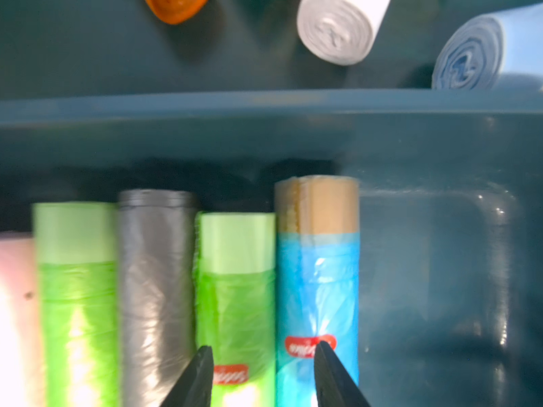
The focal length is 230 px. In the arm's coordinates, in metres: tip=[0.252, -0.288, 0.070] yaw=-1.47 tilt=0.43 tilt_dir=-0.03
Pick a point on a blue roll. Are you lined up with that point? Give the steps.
Blue roll: pixel (318, 260)
Going straight down, the gripper lands at: (259, 330)
Gap right in the image ≈ 0.027 m
Gap up in the image ≈ 0.031 m
Image right, in the arm's axes = (cos(yaw), sin(yaw)) = (cos(-1.47), sin(-1.47)) = (0.101, -0.995)
Image up, in the arm's axes = (-sin(yaw), cos(yaw)) = (0.995, 0.101)
Move = gap right × image right + gap up × image up = 0.027 × (0.101, -0.995) + 0.031 × (0.995, 0.101) = (0.034, -0.024) m
Goal = tip + move = (0.252, -0.288) + (0.034, -0.024) = (0.286, -0.312) m
Distance to move = √(0.034² + (-0.024)²) = 0.042 m
Lined up (within 0.02 m)? 0.042 ≥ 0.02, so no
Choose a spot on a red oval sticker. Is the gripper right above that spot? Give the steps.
Red oval sticker: pixel (300, 346)
Going straight down, the gripper lands at: (259, 330)
Gap right in the image ≈ 0.019 m
Gap up in the image ≈ -0.007 m
Image right, in the arm's axes = (cos(yaw), sin(yaw)) = (cos(-1.47), sin(-1.47)) = (0.101, -0.995)
Image up, in the arm's axes = (-sin(yaw), cos(yaw)) = (0.995, 0.101)
Move = gap right × image right + gap up × image up = 0.019 × (0.101, -0.995) + (-0.007) × (0.995, 0.101) = (-0.005, -0.020) m
Goal = tip + move = (0.252, -0.288) + (-0.005, -0.020) = (0.247, -0.308) m
Distance to move = √((-0.005)² + (-0.020)²) = 0.021 m
Lined up (within 0.02 m)? 0.021 ≥ 0.02, so no
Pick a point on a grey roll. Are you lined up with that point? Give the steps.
Grey roll: pixel (157, 214)
Going straight down, the gripper lands at: (259, 330)
Gap right in the image ≈ -0.047 m
Gap up in the image ≈ 0.052 m
Image right, in the arm's axes = (cos(yaw), sin(yaw)) = (cos(-1.47), sin(-1.47)) = (0.101, -0.995)
Image up, in the arm's axes = (-sin(yaw), cos(yaw)) = (0.995, 0.101)
Move = gap right × image right + gap up × image up = -0.047 × (0.101, -0.995) + 0.052 × (0.995, 0.101) = (0.047, 0.052) m
Goal = tip + move = (0.252, -0.288) + (0.047, 0.052) = (0.299, -0.236) m
Distance to move = √(0.047² + 0.052²) = 0.070 m
Lined up (within 0.02 m)? 0.070 ≥ 0.02, so no
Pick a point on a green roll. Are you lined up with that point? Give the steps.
Green roll: pixel (73, 226)
Going straight down, the gripper lands at: (259, 330)
Gap right in the image ≈ -0.088 m
Gap up in the image ≈ 0.046 m
Image right, in the arm's axes = (cos(yaw), sin(yaw)) = (cos(-1.47), sin(-1.47)) = (0.101, -0.995)
Image up, in the arm's axes = (-sin(yaw), cos(yaw)) = (0.995, 0.101)
Move = gap right × image right + gap up × image up = -0.088 × (0.101, -0.995) + 0.046 × (0.995, 0.101) = (0.037, 0.092) m
Goal = tip + move = (0.252, -0.288) + (0.037, 0.092) = (0.289, -0.196) m
Distance to move = √(0.037² + 0.092²) = 0.099 m
Lined up (within 0.02 m)? 0.099 ≥ 0.02, so no
